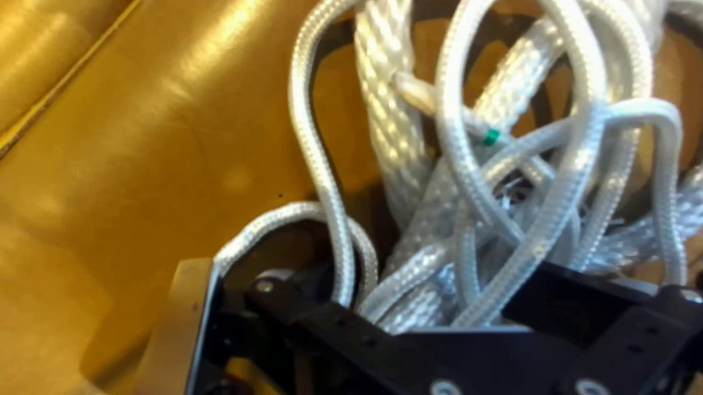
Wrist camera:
Depth check: which is nearer the camera, pixel (627, 146) or pixel (380, 300)? Use a full sentence. When pixel (627, 146) and pixel (380, 300) are compared by distance to the camera, the closer is pixel (380, 300).
What's the as-the-crow-flies distance from pixel (214, 145) to pixel (76, 302)? Round it. Use a full sentence. Going straight from pixel (214, 145) to pixel (76, 302) covers 8 centimetres.
What distance is pixel (514, 156) from the camera at? Round it. Use a full sentence. Relative to the camera, pixel (514, 156) sits at a depth of 12 centimetres.
What's the range from the camera to pixel (214, 145)? Round it. Use a full sentence. The camera is separated from pixel (214, 145) by 14 centimetres.
Depth estimate for pixel (121, 208), please. Round it. Use a full sentence. The distance from the camera to pixel (121, 208) comes out to 15 centimetres.
What's the spatial distance between pixel (627, 146) and pixel (380, 300)? Round it. Use a full sentence. A string stretched from pixel (627, 146) to pixel (380, 300) would measure 9 centimetres.
